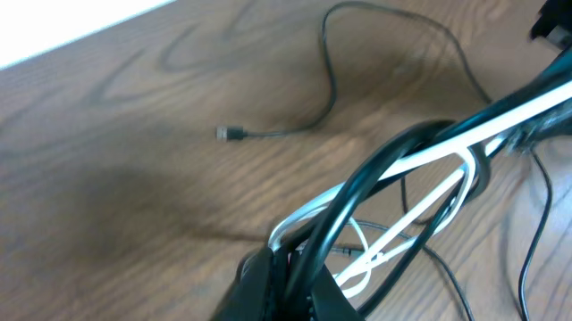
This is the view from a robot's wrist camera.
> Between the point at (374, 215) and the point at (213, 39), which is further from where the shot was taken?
point at (213, 39)
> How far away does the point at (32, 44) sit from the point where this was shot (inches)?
13.6
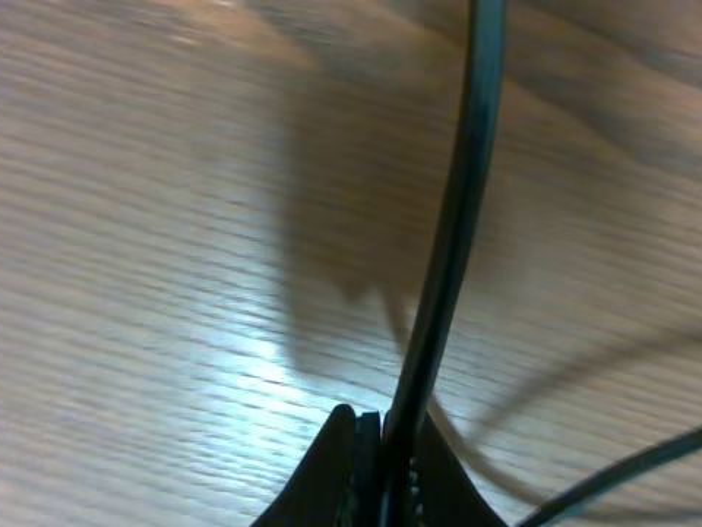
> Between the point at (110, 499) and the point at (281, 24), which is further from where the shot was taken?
point at (110, 499)
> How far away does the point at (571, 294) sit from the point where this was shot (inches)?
4.6
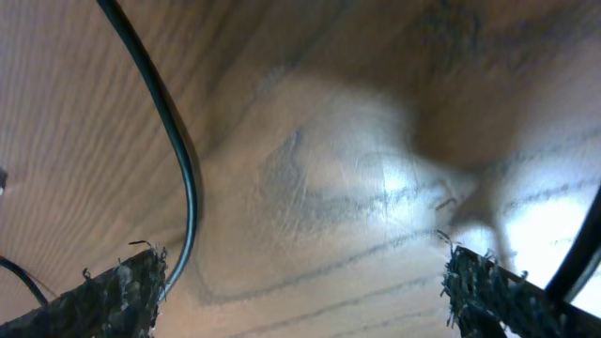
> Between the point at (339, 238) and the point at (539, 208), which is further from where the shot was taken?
point at (339, 238)
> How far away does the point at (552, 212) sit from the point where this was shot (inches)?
3.5
